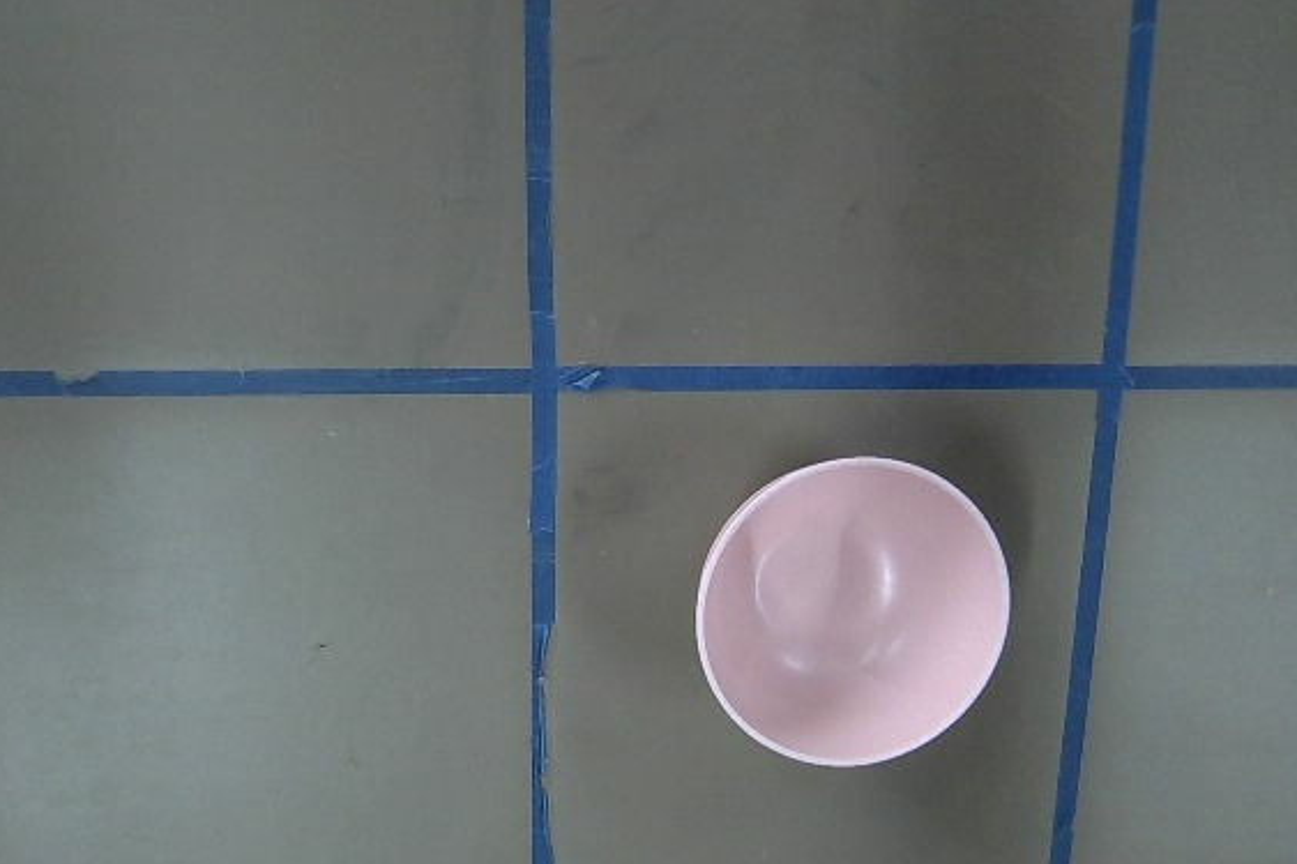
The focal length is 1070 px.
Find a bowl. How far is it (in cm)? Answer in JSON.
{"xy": [851, 602], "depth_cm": 45.1}
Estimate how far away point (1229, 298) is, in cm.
43.7
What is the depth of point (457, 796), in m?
0.46
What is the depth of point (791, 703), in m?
0.44
